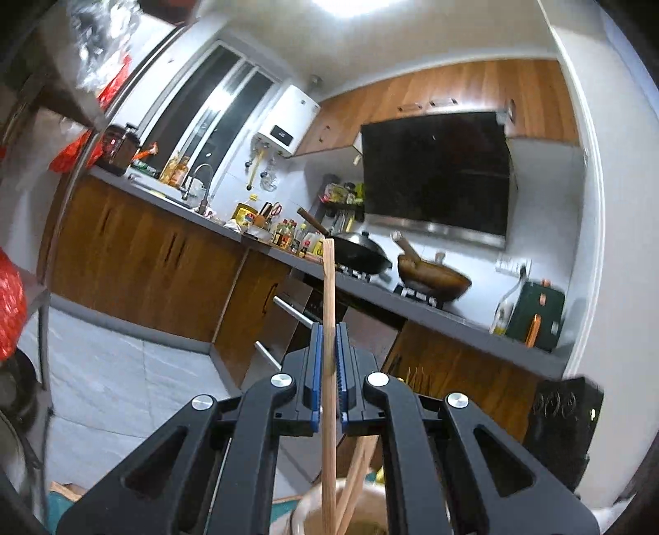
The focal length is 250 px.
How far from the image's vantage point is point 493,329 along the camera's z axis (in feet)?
2.378

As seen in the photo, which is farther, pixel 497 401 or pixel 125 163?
pixel 125 163

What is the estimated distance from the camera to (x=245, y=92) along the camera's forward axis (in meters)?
1.727

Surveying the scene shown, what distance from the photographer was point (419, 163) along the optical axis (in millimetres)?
1161

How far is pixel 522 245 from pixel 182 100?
242.4cm

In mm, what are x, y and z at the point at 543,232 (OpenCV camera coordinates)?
(984, -169, 827)

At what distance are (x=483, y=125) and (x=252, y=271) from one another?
4.433 ft

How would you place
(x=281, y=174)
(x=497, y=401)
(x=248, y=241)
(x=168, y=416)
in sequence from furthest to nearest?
(x=281, y=174) > (x=248, y=241) > (x=168, y=416) > (x=497, y=401)

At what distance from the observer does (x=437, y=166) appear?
1.089m

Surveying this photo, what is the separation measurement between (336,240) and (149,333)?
1159 mm

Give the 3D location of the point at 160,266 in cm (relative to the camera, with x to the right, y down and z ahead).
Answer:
(-87.1, -1.4, 113.1)

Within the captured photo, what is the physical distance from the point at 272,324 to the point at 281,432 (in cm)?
100.7

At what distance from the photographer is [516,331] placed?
0.666 metres

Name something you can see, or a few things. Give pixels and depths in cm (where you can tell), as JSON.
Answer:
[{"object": "wooden chopstick", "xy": [328, 313], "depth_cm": 13.8}, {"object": "pale round holder", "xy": [307, 516]}, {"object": "brown pan", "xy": [433, 278], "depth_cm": 82.4}, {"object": "dark wok", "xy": [363, 255], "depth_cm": 115.0}, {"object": "grey bench", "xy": [433, 315], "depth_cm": 55.9}]

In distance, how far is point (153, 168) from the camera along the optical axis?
145.4 cm

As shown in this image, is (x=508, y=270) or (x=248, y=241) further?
(x=248, y=241)

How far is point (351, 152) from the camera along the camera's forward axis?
58.03 inches

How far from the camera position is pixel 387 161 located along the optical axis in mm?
1309
